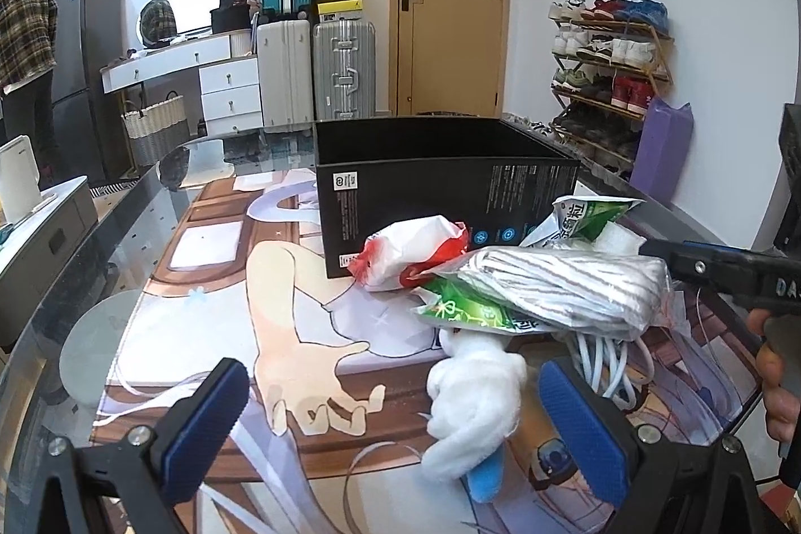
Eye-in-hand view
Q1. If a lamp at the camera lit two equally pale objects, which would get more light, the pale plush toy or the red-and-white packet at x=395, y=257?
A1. the pale plush toy

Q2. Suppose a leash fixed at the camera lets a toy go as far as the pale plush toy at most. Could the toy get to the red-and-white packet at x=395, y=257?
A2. no

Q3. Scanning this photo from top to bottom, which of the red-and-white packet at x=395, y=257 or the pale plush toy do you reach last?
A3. the pale plush toy

